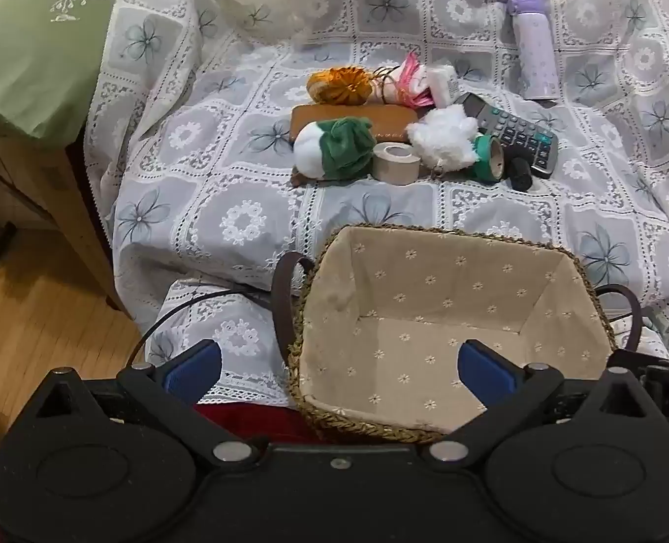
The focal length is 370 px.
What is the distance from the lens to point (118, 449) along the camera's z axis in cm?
5.4

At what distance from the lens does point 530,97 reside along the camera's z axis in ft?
1.590

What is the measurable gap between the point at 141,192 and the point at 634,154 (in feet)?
2.261

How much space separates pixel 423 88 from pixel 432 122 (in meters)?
0.096

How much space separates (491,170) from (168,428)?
35.1cm

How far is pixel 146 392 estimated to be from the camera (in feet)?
0.254

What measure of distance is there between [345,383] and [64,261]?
4.097ft

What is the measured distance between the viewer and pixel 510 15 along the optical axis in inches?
17.93

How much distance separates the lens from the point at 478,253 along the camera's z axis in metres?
0.313

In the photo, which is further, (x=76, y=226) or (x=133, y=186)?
(x=76, y=226)

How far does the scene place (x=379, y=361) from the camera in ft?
1.051

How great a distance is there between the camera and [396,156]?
1.104ft

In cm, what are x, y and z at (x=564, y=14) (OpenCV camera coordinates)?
(38.5, -42.9, 41.2)

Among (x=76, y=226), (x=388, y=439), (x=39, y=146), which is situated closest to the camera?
(x=388, y=439)

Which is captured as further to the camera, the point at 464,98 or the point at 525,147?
the point at 464,98

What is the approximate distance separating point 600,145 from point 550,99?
0.510 feet

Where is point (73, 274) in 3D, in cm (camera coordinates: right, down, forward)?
(-89.8, 1.8, 103.5)

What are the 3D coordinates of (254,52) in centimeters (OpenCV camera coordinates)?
(-14.8, -39.7, 57.5)

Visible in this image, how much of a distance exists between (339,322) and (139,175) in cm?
29.8

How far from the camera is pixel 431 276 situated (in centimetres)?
33.0

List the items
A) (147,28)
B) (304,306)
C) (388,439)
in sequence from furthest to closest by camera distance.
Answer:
(147,28) → (304,306) → (388,439)

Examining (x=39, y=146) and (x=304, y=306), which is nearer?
(x=304, y=306)

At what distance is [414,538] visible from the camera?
0.135 feet
